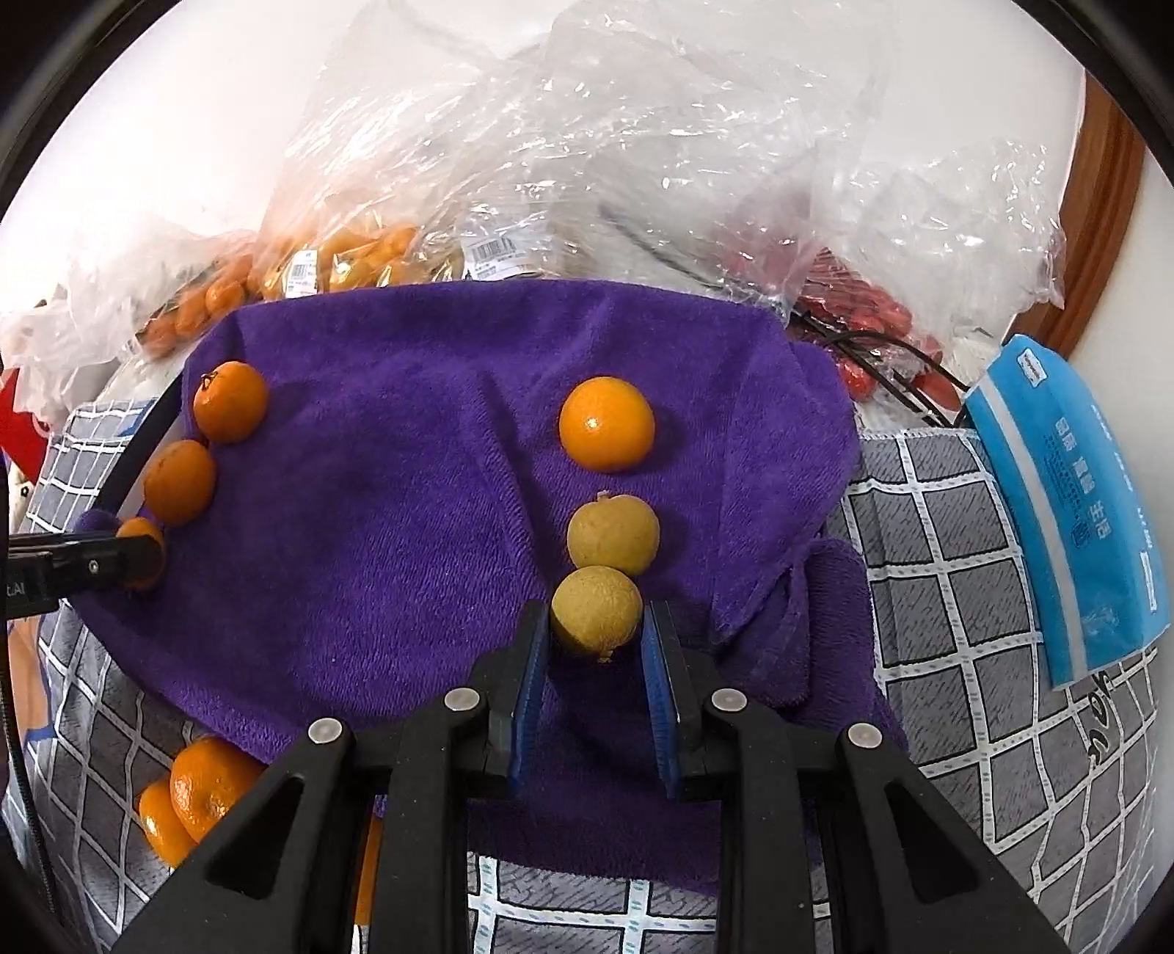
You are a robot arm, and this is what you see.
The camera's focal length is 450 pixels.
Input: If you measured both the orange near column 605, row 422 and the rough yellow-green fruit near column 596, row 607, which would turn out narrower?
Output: rough yellow-green fruit
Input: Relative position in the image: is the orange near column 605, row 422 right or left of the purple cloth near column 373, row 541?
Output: right
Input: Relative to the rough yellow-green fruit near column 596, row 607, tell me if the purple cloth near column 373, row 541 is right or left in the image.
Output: left
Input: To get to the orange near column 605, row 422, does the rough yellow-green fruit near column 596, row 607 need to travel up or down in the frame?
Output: up
